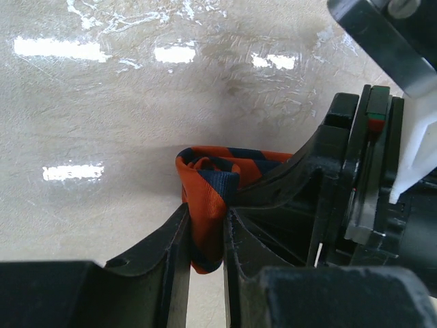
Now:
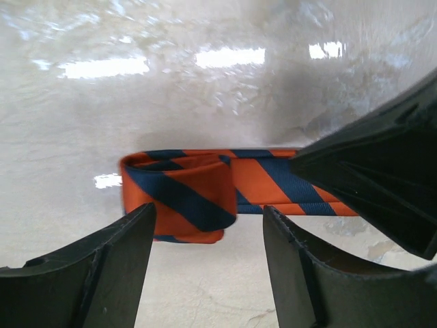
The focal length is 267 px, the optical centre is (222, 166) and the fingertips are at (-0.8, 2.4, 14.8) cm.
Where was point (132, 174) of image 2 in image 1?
[204, 172]
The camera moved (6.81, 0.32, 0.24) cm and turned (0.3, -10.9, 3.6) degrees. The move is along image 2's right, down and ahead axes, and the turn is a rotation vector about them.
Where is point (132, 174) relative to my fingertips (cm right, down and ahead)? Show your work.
Same point in image 1: (204, 172)
Lens distortion: small
With the camera's turn undone = (204, 172) rotated by (-0.3, 10.9, -3.6) degrees = (255, 173)
Parallax in x = 255 - 132 = 123 px
Pixels from centre = 255 - 222 = 33 px
Depth = (focal length × move right - pixels from centre × move ahead) / parallax = (267 × 6.81 - 33 × 0.24) / 123 = (1818.27 - 7.92) / 123 = 1810.35 / 123 = 14.7 cm
Right of the camera = (x - centre x) × depth / focal length = (132 - 222) × 14.7 / 267 = -5.0 cm
Down from the camera = (y - centre y) × depth / focal length = (174 - 166) × 14.7 / 267 = 0.4 cm
From the fingertips = (right, down, depth) - fingertips = (-5.0, 0.4, 14.7) - (-0.8, 2.4, 14.8) = (-4.2, -2.0, -0.1) cm
Is that point where the fingertips would close? maybe
